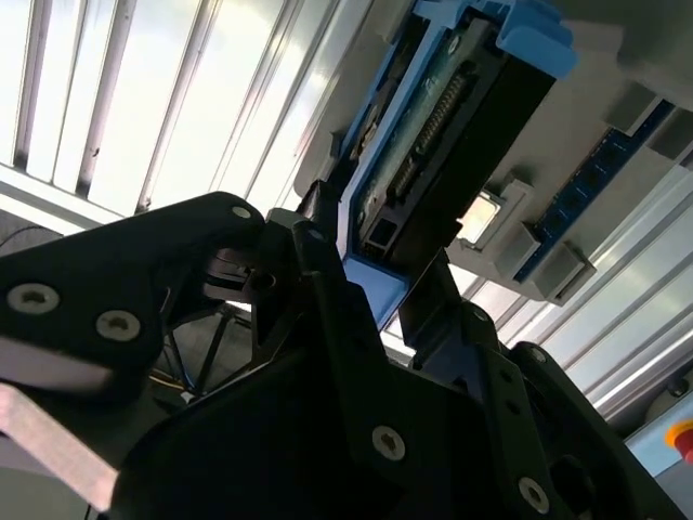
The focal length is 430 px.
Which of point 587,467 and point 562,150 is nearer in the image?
point 587,467

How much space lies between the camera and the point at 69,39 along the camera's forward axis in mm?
240

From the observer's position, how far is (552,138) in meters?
0.26

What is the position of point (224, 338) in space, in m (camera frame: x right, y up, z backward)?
(-0.402, -0.270, -1.441)

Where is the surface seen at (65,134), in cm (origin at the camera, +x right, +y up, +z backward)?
(-17.7, 7.8, -27.0)

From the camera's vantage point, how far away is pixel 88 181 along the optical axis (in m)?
0.29

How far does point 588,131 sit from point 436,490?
0.826 feet

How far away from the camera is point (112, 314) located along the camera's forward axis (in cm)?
6.7

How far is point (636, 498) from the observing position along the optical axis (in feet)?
0.26

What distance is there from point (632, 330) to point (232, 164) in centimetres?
33.6

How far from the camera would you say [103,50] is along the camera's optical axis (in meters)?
0.24

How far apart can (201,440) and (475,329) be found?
7.5 centimetres

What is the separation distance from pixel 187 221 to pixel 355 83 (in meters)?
0.18

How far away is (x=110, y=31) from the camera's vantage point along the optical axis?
23.8 cm

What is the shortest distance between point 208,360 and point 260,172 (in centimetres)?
110.9

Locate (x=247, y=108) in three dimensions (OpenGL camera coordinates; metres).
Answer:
(-0.059, 0.090, -0.259)

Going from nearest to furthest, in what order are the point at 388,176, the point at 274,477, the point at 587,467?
1. the point at 274,477
2. the point at 587,467
3. the point at 388,176

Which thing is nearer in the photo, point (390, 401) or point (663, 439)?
point (390, 401)

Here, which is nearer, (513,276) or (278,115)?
(278,115)

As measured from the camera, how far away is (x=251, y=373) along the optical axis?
0.07 metres

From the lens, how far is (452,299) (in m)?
0.12

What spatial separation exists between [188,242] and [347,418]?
0.05 meters

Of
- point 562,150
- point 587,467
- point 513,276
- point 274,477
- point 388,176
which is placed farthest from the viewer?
point 513,276
